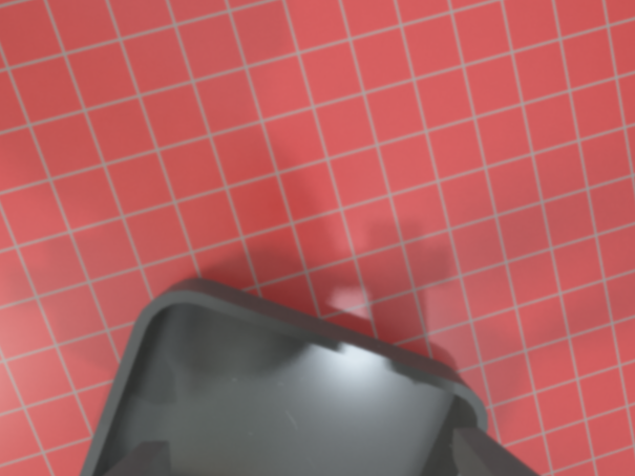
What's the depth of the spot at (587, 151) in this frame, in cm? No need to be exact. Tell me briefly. The spot at (587, 151) sits 11 centimetres from the camera.
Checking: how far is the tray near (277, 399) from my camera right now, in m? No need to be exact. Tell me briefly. The distance from the camera to the tray near (277, 399) is 0.11 metres.
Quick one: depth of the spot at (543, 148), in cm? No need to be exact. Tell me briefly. Measured from the camera, the spot at (543, 148) is 11 centimetres away.
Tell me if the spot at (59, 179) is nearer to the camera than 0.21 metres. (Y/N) Y
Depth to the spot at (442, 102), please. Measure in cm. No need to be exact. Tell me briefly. Along the camera's viewing axis, the spot at (442, 102) is 11 centimetres out.
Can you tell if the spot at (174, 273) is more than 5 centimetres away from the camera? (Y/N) Y
